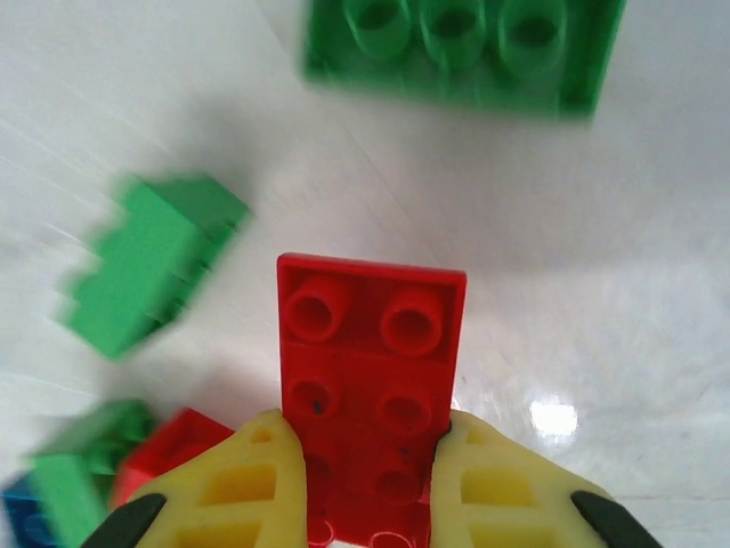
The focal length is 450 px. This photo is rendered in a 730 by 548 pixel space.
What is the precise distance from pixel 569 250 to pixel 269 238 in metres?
0.085

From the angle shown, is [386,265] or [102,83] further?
[102,83]

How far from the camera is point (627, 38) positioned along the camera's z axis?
105mm

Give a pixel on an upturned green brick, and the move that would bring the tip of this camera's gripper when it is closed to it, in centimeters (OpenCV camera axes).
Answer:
[462,46], offset (2.0, -8.3, -0.1)

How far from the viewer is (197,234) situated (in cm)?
10.5

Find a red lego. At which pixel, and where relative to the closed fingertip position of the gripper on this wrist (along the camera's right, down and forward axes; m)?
[371, 343], offset (0.001, -0.023, -0.014)

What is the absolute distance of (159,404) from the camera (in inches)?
6.27

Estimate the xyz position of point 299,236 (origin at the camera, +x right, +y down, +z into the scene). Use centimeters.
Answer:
(-1.8, -1.1, 13.3)

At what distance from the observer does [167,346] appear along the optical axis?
152 mm

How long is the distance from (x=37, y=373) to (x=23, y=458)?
0.138 ft

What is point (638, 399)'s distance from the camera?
0.420 feet

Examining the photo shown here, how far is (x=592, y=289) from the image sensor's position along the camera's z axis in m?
0.122

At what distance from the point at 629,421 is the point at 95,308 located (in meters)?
0.152

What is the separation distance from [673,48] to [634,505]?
0.423 ft

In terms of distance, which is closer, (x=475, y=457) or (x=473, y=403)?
(x=475, y=457)

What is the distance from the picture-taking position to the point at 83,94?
13.3 centimetres

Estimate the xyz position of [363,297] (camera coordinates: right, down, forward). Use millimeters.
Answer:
(1, 4, 78)

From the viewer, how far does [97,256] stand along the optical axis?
0.111 meters

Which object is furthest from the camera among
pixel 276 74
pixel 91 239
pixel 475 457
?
pixel 91 239
